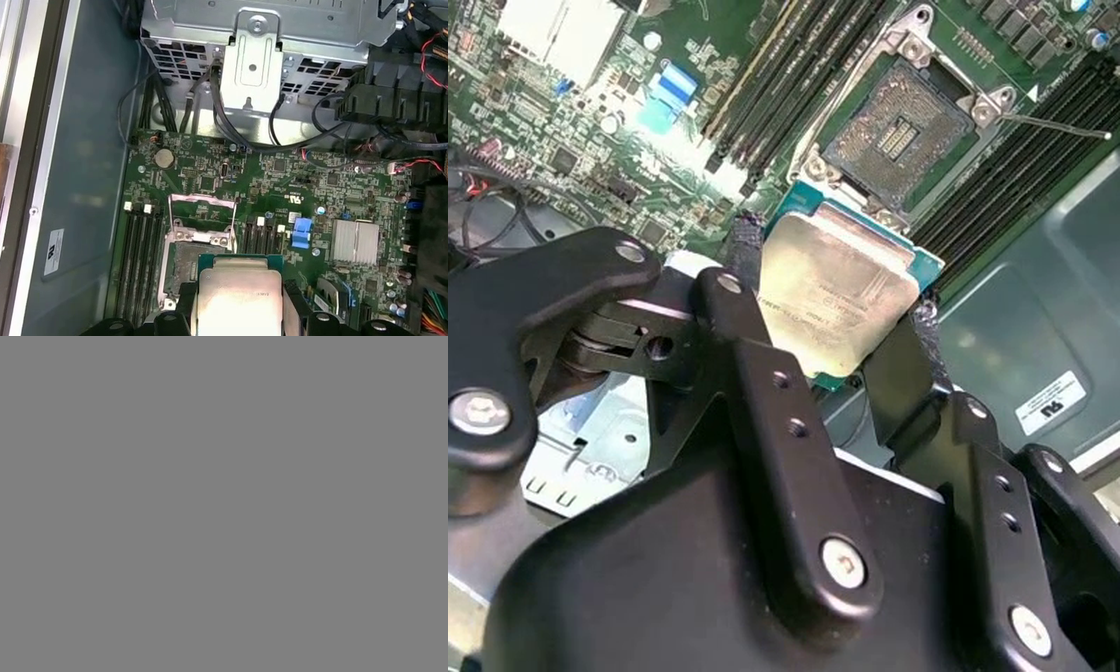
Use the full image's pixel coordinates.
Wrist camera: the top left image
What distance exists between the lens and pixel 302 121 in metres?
0.337

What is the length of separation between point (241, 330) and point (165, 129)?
241 mm

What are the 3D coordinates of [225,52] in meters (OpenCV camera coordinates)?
(0.002, -0.095, 0.246)

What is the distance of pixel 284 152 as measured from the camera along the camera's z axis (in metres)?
0.319

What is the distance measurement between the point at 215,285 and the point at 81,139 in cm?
13.9

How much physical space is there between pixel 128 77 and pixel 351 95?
20.9 cm

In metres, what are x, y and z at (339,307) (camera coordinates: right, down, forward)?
(0.093, 0.113, 0.236)

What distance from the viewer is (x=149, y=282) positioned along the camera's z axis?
302 millimetres

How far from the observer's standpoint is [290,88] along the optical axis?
321 mm

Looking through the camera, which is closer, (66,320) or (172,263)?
(66,320)

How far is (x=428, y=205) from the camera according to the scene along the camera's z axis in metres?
0.280

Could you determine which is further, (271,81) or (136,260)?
(136,260)

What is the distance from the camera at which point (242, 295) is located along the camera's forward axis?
0.146 m

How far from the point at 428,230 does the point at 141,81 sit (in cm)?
31.5

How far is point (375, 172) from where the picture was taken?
31.7cm

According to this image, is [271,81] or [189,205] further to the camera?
[189,205]

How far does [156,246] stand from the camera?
305 mm
